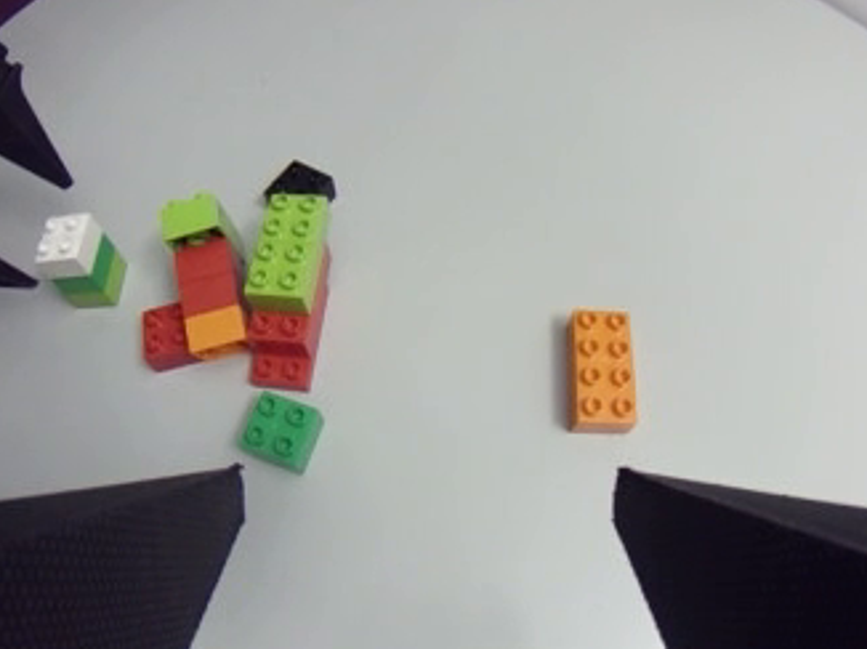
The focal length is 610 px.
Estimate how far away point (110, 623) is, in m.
0.064
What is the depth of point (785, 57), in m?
0.458
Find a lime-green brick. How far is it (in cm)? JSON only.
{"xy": [190, 216], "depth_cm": 29.1}
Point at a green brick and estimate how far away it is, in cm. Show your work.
Location: (285, 424)
Endpoints: (269, 461), (294, 400)
Apparent size = sqrt((294 - 269)**2 + (461 - 400)**2) = 66 px
True size ~ 3.3 cm
Distance from the camera = focal length * true size / apparent size = 610 * 3.3 / 66 = 30.5 cm
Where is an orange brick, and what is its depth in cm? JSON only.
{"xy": [605, 371], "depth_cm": 29.9}
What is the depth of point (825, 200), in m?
0.378
